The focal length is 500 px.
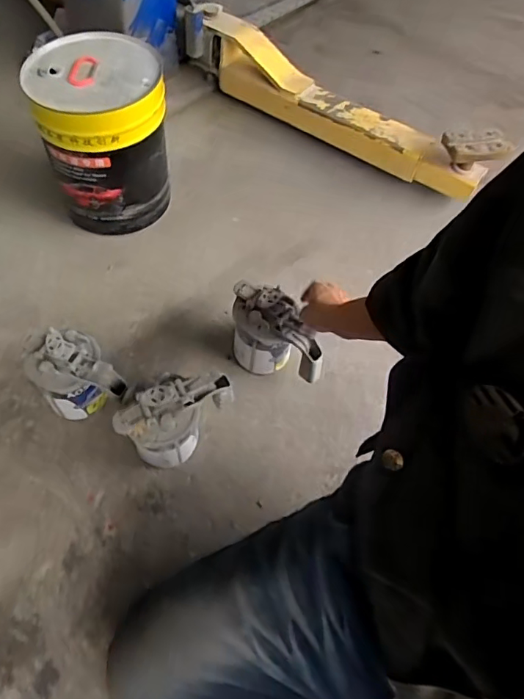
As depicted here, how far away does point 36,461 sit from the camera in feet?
2.775

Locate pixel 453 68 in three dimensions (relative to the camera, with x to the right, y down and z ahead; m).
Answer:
(0.570, -0.843, 1.424)

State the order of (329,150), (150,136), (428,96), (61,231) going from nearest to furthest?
(150,136)
(61,231)
(329,150)
(428,96)

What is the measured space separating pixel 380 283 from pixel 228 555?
1.196 ft

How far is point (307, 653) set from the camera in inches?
21.17

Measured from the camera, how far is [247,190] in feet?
3.845

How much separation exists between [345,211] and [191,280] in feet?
1.323

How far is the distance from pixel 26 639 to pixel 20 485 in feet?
0.690

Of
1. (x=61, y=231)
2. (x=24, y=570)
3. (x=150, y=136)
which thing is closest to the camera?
(x=24, y=570)

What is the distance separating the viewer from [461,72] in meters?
1.424

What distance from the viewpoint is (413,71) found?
138.8 cm

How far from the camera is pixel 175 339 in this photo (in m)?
0.973

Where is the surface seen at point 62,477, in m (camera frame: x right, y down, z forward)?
(-0.337, 0.207, 0.845)

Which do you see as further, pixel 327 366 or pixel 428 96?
pixel 428 96

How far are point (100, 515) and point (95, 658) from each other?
0.181m

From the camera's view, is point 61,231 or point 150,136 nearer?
point 150,136

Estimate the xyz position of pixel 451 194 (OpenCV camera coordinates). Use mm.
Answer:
(432, -362, 1142)

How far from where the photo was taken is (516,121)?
1415 millimetres

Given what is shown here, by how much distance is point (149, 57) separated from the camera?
85.5 cm

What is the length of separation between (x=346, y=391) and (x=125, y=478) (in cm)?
41.3

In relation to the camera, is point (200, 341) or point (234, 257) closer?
point (200, 341)

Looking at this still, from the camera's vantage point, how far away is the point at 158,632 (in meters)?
0.614

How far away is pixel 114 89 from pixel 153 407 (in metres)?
0.570
